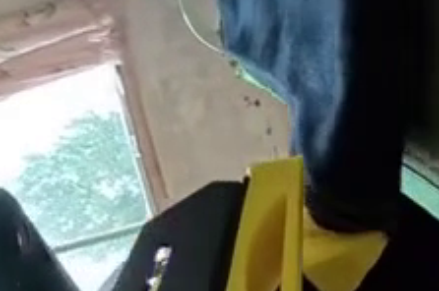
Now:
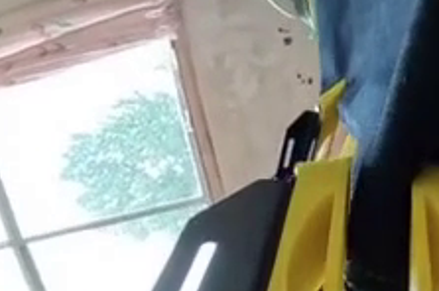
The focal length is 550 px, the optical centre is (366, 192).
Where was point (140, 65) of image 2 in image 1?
[89, 87]
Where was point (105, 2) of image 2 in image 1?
[48, 27]
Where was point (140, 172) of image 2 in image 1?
[96, 193]
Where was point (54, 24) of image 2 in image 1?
out of view
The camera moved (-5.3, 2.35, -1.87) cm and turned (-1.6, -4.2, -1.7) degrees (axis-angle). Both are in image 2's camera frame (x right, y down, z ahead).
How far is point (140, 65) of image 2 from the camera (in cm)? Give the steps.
Same point in image 1: (89, 87)
Lens distortion: too large to triangulate
Depth by eye: about 269.5 cm
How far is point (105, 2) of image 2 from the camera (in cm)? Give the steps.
Same point in image 1: (48, 27)
Lens distortion: too large to triangulate
Depth by eye: about 235.5 cm
